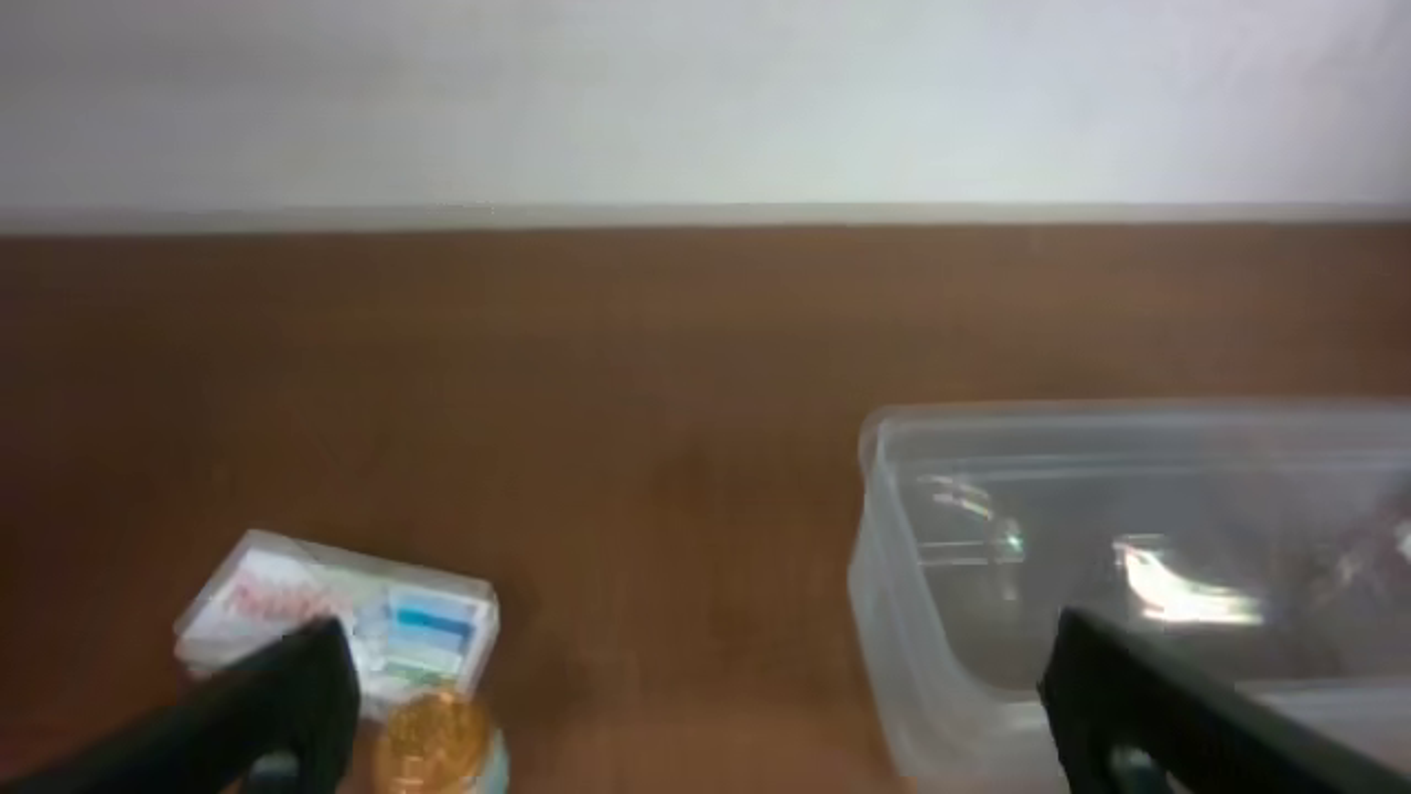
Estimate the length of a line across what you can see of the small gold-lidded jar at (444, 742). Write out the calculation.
Physical size ≈ 4.2 cm
Edge pixels: (378, 742), (501, 742)
Size in pixels = 501 − 378 = 123 px
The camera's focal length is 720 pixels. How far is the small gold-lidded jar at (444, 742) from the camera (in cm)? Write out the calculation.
Distance = focal length × physical size / size in pixels = 720 × 4.2 / 123 = 24.6 cm
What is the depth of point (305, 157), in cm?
55.4
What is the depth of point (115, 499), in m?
0.381
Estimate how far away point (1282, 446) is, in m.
0.336
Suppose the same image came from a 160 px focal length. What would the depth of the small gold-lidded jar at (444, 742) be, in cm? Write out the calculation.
Distance = focal length × physical size / size in pixels = 160 × 4.2 / 123 = 5.5 cm
